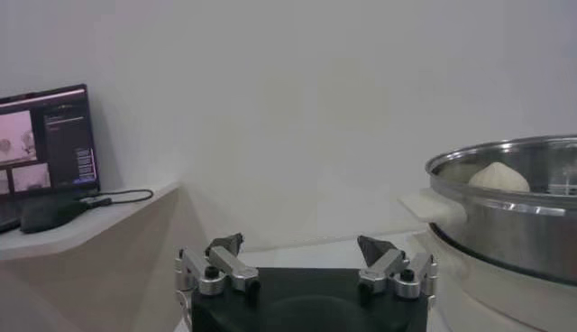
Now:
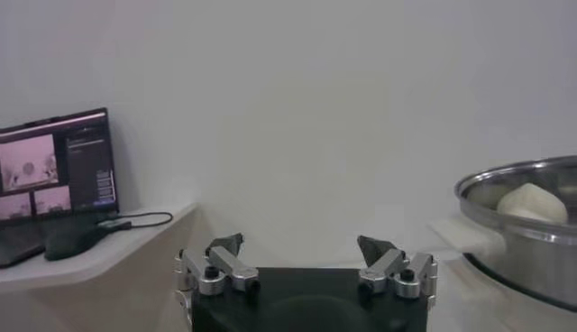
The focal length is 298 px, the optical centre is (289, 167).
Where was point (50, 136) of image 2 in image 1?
[26, 113]
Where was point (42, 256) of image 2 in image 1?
[18, 230]
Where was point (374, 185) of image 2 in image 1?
[355, 166]
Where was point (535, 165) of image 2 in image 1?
[502, 146]
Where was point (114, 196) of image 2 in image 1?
[94, 174]
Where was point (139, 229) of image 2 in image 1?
[119, 205]
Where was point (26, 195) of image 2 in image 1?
[4, 172]
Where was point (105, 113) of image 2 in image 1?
[84, 89]
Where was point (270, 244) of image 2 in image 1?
[251, 224]
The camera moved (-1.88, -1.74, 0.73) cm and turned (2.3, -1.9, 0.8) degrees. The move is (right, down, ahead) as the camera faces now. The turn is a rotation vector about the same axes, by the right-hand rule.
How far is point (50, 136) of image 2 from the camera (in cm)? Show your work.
Match in image 1: (26, 113)
Lens distortion: small
Corrected for the turn = (26, 113) rotated by (-2.3, 1.9, -0.8) degrees = (44, 130)
Parallax in x = 44 − 50 = -6 px, too small to triangulate
Depth ≈ 71.4 cm
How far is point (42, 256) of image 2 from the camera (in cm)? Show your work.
Match in image 1: (18, 230)
Lens distortion: small
Corrected for the turn = (18, 230) rotated by (-2.3, 1.9, -0.8) degrees = (34, 244)
Parallax in y = 244 − 256 = -12 px
Pixels from centre = 244 − 167 = 77 px
Depth = (focal length × move down − pixels from centre × move ahead) / parallax = (298 × (-1.74) − 77 × 0.73) / (-12) = (-518.52 − 56.21) / (-12) = -574.73 / (-12) = 47.9 cm
